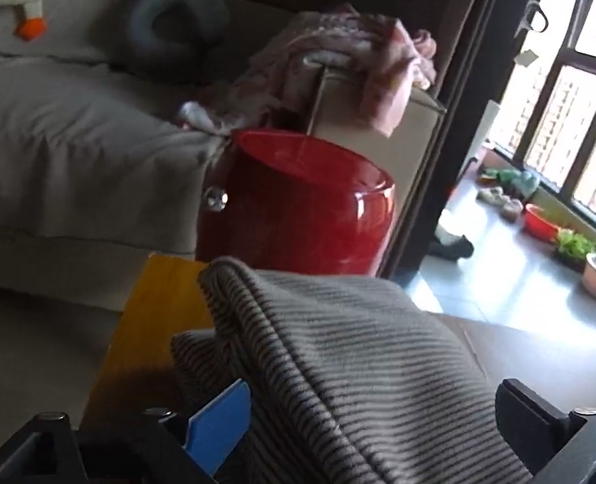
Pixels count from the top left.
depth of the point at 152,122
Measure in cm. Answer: Estimated at 91.1 cm.
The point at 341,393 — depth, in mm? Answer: It's 178 mm away.
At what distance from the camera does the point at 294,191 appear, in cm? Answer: 56.2 cm, roughly.
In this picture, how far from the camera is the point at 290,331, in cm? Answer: I'd say 19.7 cm.
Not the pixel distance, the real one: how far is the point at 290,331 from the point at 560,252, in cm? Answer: Estimated: 259.2 cm.
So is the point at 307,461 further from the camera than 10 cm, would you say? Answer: Yes
